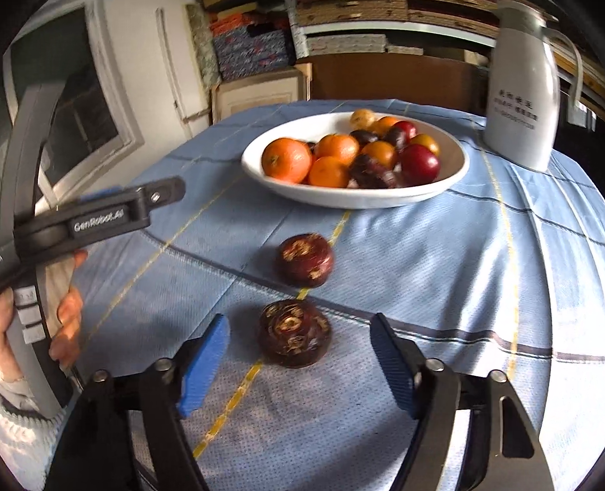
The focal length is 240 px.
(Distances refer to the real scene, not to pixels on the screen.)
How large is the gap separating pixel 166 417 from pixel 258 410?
0.08 meters

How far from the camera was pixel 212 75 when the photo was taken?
1209 millimetres

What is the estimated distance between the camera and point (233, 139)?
1.390 feet

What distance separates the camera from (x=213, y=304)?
0.533 feet

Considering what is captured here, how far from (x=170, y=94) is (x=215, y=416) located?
152.6 centimetres

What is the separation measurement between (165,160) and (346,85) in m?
0.96

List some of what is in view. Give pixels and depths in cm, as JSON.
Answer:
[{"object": "desk", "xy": [435, 262], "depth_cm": 15.7}]

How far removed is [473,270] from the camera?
144 mm

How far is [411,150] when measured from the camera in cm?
19.3

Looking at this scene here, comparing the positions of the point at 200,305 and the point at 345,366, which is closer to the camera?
the point at 345,366

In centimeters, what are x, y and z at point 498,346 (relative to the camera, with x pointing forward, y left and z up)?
(10.0, -12.0, -6.0)

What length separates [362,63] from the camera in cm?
86.8

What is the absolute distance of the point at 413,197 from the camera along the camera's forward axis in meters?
0.17

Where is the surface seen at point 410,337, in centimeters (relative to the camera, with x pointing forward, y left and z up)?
(12.3, -6.3, -5.3)

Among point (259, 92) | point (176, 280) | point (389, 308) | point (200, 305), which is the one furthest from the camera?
point (259, 92)

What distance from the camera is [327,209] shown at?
21.7 cm

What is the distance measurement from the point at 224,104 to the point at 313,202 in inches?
55.42

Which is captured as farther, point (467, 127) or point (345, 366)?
point (467, 127)
